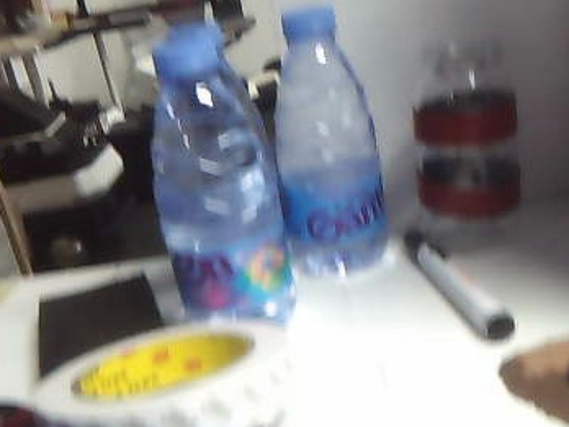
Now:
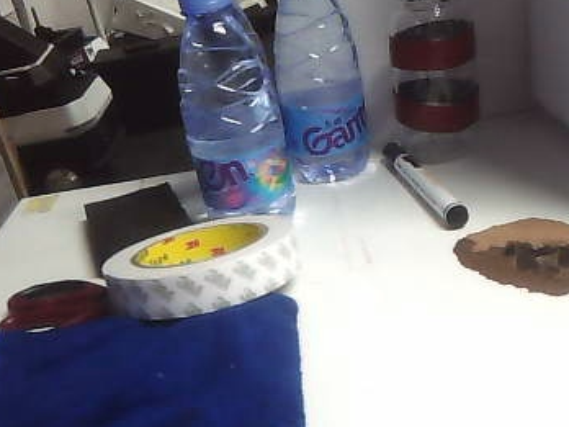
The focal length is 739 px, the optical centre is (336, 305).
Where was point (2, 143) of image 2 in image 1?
[5, 211]
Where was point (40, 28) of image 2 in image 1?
[55, 99]
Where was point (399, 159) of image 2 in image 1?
[424, 250]
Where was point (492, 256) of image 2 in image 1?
[550, 382]
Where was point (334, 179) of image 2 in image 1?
[344, 272]
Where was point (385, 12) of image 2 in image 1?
[408, 78]
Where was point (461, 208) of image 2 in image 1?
[507, 318]
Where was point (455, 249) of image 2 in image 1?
[500, 371]
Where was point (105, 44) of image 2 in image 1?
[121, 116]
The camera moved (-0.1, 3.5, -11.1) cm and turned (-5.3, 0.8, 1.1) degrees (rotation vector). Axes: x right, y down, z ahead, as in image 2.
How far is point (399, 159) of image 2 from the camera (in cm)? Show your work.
Match in image 1: (424, 250)
Lens distortion: small
Corrected for the turn = (424, 250) rotated by (5.3, -0.8, -1.1) degrees = (413, 179)
Shift in y = 179 - 159 = 20 px
Pixels from centre = 179 - 305 = -126 px
Depth = (focal length × move down - pixels from centre × move ahead) / shift = (739 × 3.5 - (-126) × (-11.1)) / 20 = (2586.5 - 1398.6) / 20 = 1187.9 / 20 = 59.4 cm
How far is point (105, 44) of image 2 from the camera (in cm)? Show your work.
Match in image 1: (121, 116)
Lens distortion: small
Corrected for the turn = (121, 116) rotated by (5.3, -0.8, -1.1) degrees = (99, 45)
Shift in x = 99 - 105 = -6 px, too small to triangulate
Depth by eye ≈ 315.9 cm
